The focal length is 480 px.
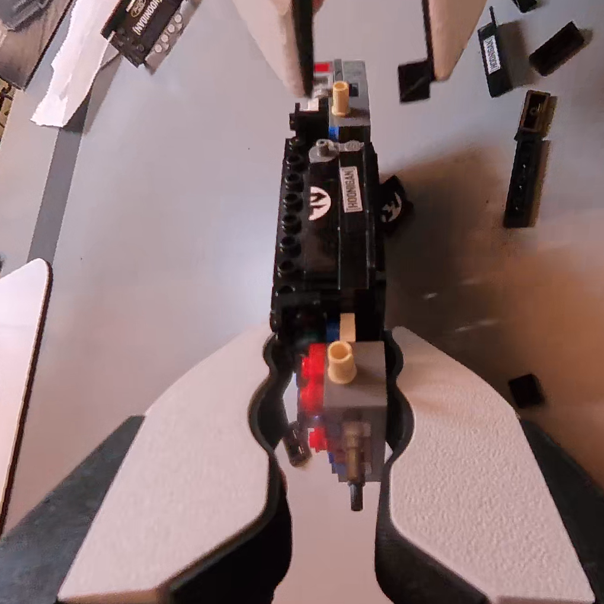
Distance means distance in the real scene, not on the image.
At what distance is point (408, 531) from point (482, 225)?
129 mm

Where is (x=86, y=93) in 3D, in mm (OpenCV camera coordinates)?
(-168, -160, 425)

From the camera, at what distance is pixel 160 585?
0.059m

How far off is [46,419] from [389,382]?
280 mm

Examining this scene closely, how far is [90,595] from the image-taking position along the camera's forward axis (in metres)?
0.059

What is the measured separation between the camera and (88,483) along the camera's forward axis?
3.02 inches

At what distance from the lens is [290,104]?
26.6cm

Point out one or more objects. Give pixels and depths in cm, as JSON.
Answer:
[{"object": "black lego car chassis", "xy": [332, 218], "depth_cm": 12.2}, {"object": "grey table", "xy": [150, 230], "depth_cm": 31.4}, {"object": "black panel", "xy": [144, 11], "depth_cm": 37.3}]

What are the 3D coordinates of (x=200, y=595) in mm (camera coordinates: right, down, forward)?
(-13, 40, 60)

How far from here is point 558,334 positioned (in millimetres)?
139

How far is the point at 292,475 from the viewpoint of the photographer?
0.594 ft

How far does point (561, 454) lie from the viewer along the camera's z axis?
79mm

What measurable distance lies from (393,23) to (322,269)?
6.92 inches

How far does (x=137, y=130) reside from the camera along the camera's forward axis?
0.371m

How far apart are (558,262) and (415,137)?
3.32 inches
